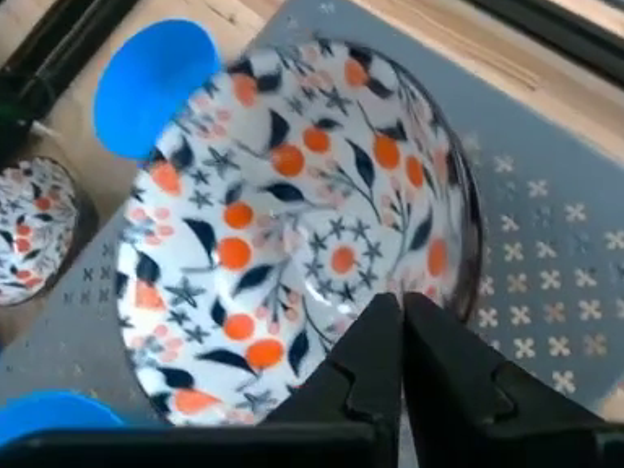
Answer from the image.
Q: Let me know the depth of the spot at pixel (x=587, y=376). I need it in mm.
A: Approximately 165 millimetres.
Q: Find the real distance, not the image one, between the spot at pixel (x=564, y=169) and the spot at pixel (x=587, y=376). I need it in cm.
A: 7.1 centimetres or so.
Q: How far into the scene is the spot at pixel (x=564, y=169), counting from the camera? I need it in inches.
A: I'd say 7.2 inches.
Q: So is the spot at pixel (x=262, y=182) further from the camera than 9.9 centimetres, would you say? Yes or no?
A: Yes.
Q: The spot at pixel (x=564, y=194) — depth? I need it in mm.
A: 180 millimetres from the camera.
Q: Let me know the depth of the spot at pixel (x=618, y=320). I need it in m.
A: Its depth is about 0.164 metres.
